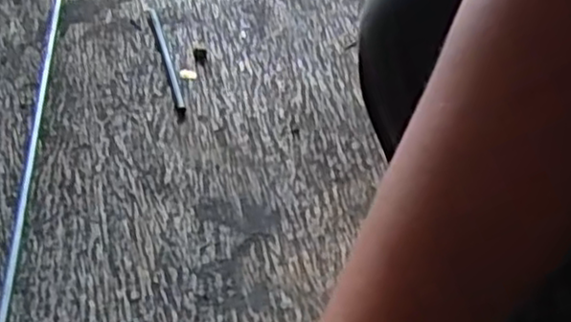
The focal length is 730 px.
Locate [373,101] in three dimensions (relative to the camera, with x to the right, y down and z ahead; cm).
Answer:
(5.3, -3.7, 45.6)

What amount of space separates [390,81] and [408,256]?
180mm

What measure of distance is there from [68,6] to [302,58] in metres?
0.370

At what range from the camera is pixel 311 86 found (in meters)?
0.973

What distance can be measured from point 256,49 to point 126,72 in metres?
0.182

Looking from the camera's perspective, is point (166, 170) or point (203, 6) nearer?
point (166, 170)

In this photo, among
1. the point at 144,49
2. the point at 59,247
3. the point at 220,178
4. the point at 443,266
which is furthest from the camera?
the point at 144,49

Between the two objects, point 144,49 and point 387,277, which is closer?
point 387,277

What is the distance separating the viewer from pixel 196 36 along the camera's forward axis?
1.037 meters

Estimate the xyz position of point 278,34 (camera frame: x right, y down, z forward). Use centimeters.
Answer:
(-1.1, -18.1, 105.0)

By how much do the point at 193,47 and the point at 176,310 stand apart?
435mm

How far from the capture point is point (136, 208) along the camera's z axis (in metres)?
0.794

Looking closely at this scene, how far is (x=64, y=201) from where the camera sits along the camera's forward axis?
2.618 ft

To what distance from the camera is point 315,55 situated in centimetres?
102.0

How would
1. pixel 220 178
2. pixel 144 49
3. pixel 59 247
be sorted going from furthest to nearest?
pixel 144 49, pixel 220 178, pixel 59 247

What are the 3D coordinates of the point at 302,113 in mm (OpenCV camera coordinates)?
(20, -60, 927)

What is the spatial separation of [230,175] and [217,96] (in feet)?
0.482

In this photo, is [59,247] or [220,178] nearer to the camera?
[59,247]

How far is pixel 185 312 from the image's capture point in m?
0.702

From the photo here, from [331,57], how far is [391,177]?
72.8cm

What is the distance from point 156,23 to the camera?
1.048 meters

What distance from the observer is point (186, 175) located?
83.5 cm

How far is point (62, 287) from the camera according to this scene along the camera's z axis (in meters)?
0.712
